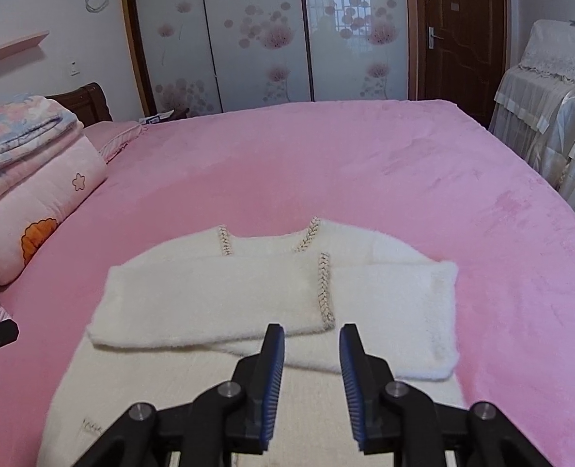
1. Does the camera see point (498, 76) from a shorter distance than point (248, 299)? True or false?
False.
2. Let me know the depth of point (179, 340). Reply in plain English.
Roughly 14.9 inches.
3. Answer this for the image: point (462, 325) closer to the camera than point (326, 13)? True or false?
True.
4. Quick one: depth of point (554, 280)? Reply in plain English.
Close to 13.6 inches.
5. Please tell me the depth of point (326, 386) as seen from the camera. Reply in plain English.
Looks like 12.0 inches.
